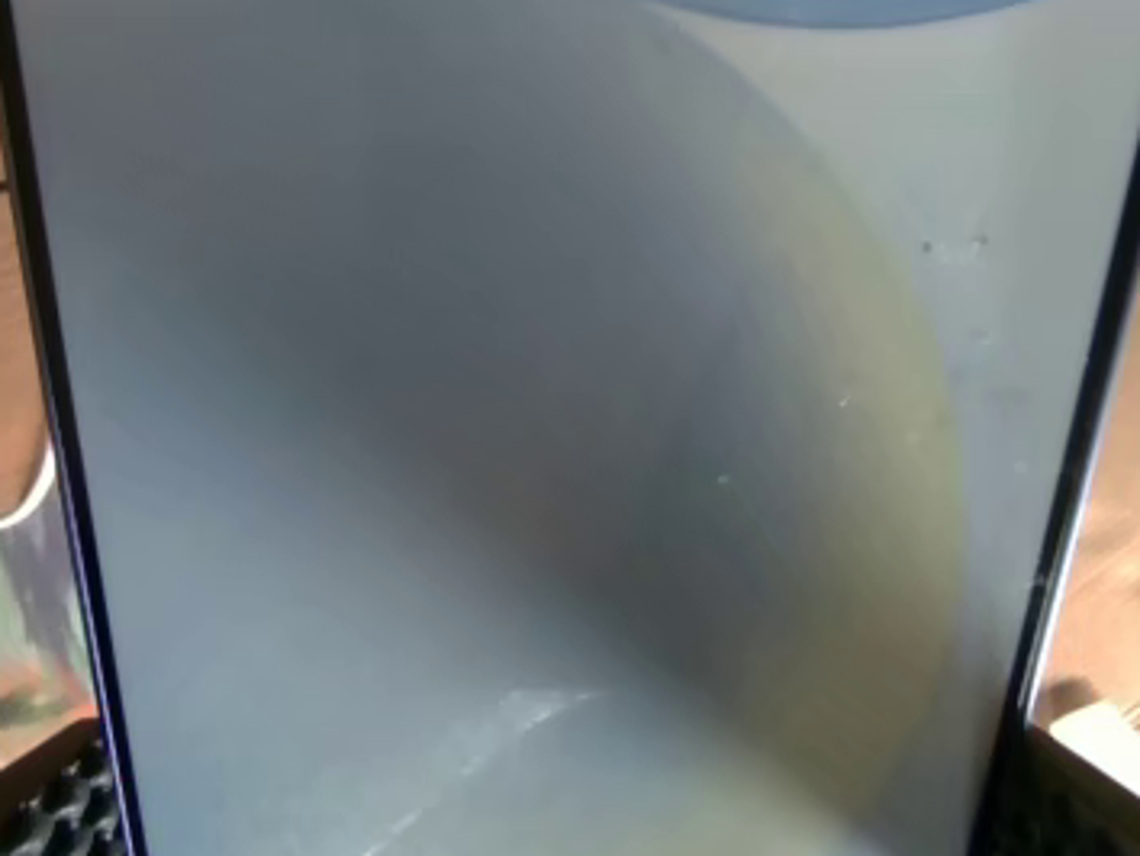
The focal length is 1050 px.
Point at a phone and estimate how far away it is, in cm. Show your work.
Location: (584, 152)
Edges: (53, 408), (1099, 408)
Apparent size = 1099 - 53 = 1046 px
Real size ≈ 7.3 cm
Depth = focal length × real size / apparent size = 1050 × 7.3 / 1046 = 7.3 cm
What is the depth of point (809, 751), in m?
0.083
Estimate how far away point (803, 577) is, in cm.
7.8
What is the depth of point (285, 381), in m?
0.073
